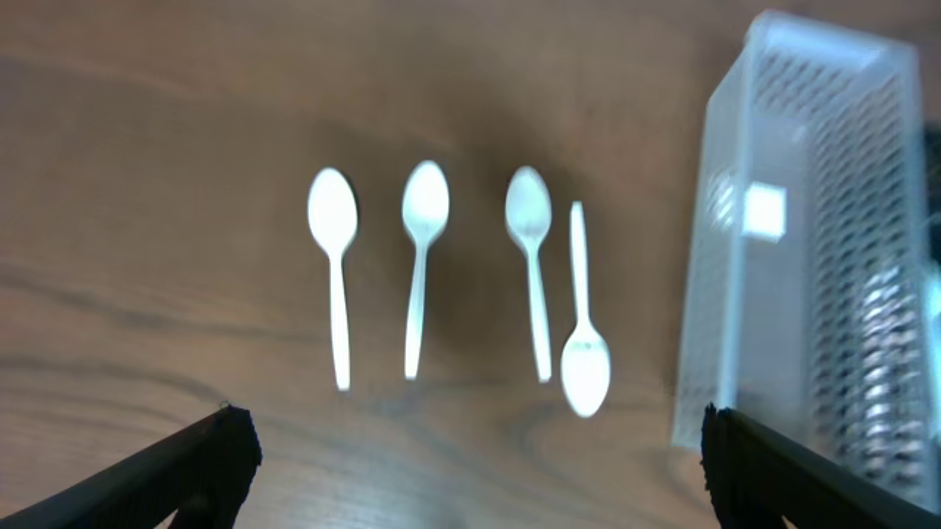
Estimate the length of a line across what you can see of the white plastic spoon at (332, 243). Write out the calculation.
Actual size ≈ 14.8 cm
Edge pixels: (332, 169), (332, 354)
Apparent size = 354 - 169 = 185 px
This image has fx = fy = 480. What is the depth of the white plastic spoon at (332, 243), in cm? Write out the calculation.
Distance from the camera = focal length · actual size / apparent size = 480 · 14.8 / 185 = 38.4 cm
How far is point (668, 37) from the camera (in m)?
0.468
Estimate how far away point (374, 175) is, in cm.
40.0
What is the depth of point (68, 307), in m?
0.351
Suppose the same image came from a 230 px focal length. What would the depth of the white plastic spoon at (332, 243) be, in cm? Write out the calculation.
Distance from the camera = focal length · actual size / apparent size = 230 · 14.8 / 185 = 18.4 cm
